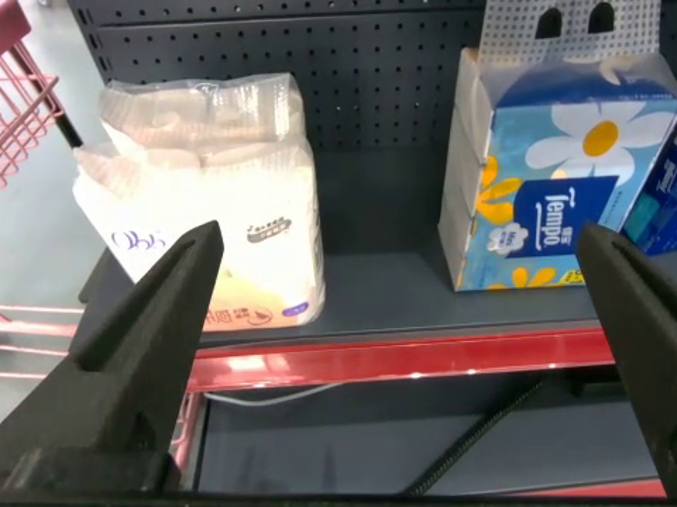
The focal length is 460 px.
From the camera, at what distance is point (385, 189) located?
504 mm

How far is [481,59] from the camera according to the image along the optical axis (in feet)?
1.018

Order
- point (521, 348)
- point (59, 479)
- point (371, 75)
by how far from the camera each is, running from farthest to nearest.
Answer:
point (371, 75) → point (521, 348) → point (59, 479)

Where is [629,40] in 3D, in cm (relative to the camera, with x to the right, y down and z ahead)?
(19.4, -14.2, 29.8)

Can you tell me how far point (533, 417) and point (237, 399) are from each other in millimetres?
450

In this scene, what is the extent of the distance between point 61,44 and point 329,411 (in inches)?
80.86

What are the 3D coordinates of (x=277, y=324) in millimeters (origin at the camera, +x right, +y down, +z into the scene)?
(-51, 60, 394)

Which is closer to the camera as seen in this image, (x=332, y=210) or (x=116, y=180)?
(x=116, y=180)

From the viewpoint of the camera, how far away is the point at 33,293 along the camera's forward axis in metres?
1.087

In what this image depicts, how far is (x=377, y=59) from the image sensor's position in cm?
48.7

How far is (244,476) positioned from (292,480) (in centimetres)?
6.7

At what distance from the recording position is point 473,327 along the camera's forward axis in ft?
1.284

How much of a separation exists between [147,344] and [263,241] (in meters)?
0.243

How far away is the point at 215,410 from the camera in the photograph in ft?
2.337

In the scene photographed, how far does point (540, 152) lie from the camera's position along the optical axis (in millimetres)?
305

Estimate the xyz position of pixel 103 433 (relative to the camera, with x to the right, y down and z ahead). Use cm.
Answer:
(-3.4, 2.6, 6.9)

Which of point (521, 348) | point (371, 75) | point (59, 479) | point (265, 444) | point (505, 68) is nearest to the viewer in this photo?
point (59, 479)

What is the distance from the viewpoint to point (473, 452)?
25.47 inches

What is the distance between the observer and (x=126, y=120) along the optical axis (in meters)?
0.365

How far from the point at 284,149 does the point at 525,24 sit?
6.97 inches

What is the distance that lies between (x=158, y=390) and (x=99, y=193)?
0.859ft

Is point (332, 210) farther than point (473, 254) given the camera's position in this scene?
Yes

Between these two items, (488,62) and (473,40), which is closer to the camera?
(488,62)
